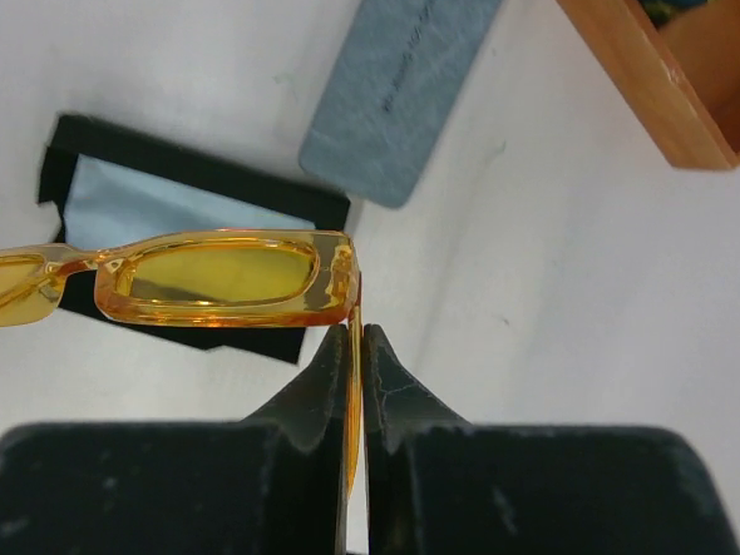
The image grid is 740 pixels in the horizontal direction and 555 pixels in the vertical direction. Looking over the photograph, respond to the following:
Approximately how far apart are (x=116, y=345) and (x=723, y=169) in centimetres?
37.9

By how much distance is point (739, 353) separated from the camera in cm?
36.2

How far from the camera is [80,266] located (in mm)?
132

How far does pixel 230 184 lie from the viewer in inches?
10.47

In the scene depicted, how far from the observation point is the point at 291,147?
0.953ft

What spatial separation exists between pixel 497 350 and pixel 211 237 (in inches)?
9.77

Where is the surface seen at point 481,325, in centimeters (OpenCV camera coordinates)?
(7.5, 3.2, 33.3)

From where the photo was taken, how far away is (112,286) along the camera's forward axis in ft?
0.406

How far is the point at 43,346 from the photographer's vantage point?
0.304 meters

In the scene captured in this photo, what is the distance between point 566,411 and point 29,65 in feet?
1.329

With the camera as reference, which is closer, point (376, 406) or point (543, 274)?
point (376, 406)

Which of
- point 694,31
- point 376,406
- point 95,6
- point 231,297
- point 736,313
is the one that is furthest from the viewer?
point 736,313

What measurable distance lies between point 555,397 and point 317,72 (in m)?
0.272

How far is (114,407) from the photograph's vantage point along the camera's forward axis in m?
0.319

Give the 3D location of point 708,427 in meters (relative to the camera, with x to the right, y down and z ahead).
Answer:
(0.260, 0.116, 0.376)

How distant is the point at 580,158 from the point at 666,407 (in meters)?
0.203

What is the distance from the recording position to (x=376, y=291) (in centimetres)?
31.8

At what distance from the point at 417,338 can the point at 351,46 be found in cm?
18.3

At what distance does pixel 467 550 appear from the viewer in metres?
0.030

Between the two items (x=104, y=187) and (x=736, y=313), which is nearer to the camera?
(x=104, y=187)

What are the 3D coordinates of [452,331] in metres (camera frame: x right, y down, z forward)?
(0.055, 0.036, 0.331)

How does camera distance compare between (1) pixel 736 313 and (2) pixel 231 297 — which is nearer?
(2) pixel 231 297

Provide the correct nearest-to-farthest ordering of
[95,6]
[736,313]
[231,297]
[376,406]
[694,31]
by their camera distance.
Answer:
[376,406], [231,297], [95,6], [694,31], [736,313]
